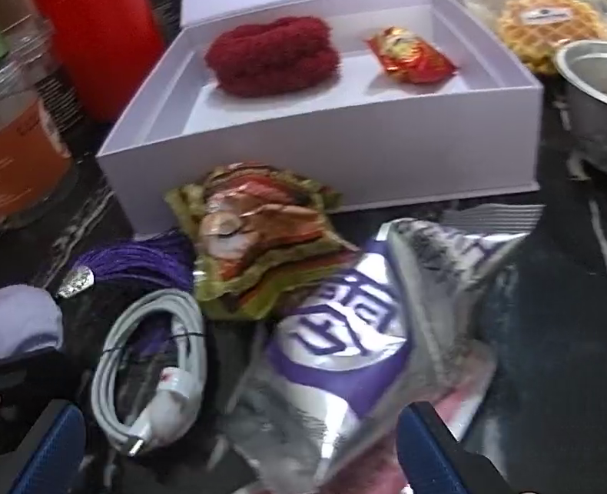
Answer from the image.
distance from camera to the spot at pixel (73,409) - 10 cm.
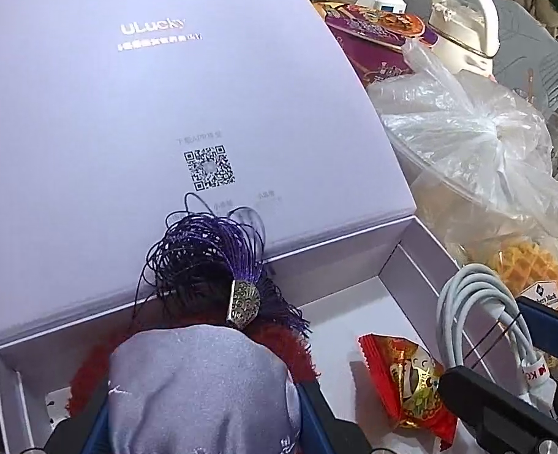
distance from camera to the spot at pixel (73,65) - 15 cm.
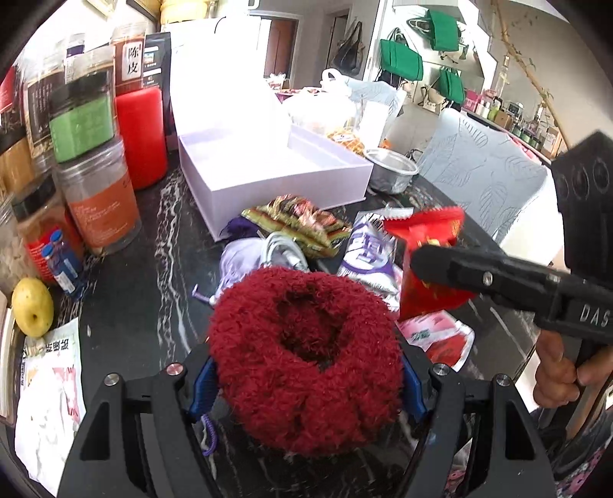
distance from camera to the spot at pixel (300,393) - 7 cm.
